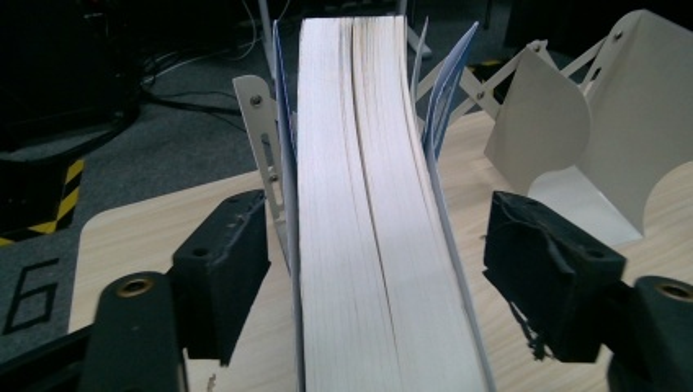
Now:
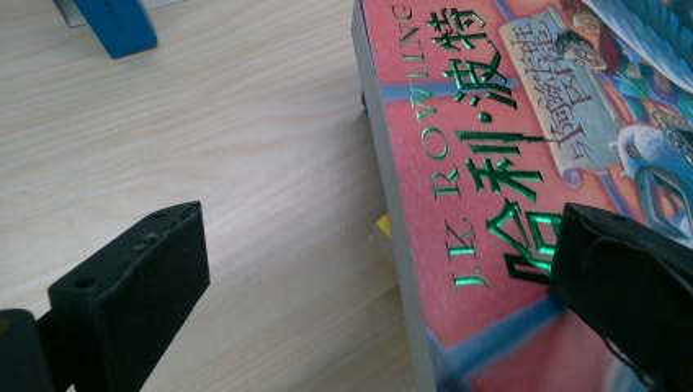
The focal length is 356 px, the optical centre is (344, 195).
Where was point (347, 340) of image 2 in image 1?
out of view
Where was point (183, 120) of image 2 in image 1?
out of view
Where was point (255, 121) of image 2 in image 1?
out of view
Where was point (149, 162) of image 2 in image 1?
out of view
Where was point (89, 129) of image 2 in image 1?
out of view
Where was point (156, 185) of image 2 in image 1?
out of view
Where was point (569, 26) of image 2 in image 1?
out of view
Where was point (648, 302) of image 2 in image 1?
on the gripper
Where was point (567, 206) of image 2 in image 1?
on the gripper
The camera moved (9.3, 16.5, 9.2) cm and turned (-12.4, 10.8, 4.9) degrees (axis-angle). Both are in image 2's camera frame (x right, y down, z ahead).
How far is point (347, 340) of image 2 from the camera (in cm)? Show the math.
Same point in image 1: out of view, so can't triangulate
Depth by eye ≈ 14.7 cm
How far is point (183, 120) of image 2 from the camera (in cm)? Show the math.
Same point in image 1: out of view, so can't triangulate
Depth by eye ≈ 19.1 cm
